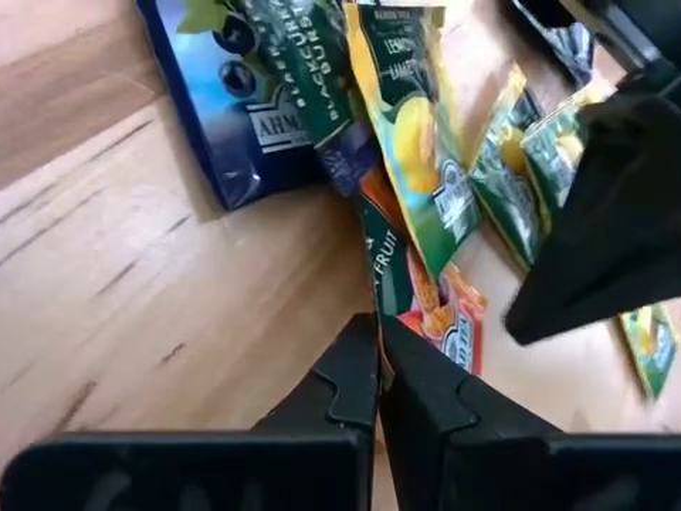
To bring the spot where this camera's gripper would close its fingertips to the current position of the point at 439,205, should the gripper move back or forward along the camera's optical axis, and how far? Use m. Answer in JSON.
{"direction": "forward", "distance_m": 0.028}

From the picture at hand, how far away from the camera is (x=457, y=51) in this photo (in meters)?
0.192

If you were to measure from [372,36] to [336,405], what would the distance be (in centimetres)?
10.2

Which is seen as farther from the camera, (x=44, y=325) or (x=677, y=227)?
(x=677, y=227)

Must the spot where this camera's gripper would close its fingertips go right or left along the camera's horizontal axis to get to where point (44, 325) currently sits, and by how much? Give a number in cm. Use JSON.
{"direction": "left", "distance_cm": 6.0}

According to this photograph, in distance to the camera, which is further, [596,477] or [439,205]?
[439,205]

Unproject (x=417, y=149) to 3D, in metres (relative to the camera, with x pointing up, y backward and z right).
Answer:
(0.030, -0.133, 0.022)

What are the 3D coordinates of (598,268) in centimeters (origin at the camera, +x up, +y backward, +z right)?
(-0.4, -14.0, 7.9)

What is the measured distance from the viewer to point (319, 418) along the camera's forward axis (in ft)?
0.198

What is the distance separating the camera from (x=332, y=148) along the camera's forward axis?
0.113 metres

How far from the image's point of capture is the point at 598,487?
0.118 feet

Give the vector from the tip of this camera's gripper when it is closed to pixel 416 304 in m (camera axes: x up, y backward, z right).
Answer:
(0.006, -0.016, 0.011)

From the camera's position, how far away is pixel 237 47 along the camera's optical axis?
10.7 cm

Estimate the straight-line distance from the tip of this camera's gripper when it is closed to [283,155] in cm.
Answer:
5.0

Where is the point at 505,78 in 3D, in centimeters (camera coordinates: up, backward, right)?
(8.3, -21.4, 7.7)

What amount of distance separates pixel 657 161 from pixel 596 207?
0.020m

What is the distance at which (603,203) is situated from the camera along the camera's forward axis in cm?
14.0

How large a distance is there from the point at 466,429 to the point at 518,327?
10.4 centimetres

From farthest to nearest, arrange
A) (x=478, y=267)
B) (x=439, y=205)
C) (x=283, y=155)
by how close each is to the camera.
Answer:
1. (x=478, y=267)
2. (x=439, y=205)
3. (x=283, y=155)

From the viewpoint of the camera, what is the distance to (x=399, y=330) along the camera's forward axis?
9.5 centimetres

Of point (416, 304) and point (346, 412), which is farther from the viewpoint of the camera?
point (416, 304)

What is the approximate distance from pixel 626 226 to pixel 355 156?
0.084m

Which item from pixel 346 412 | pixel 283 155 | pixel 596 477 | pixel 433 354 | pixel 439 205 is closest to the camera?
pixel 596 477

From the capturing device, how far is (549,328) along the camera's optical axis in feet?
0.486

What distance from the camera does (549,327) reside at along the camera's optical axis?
0.148m

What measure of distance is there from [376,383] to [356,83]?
8.0 cm

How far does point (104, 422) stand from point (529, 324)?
126 mm
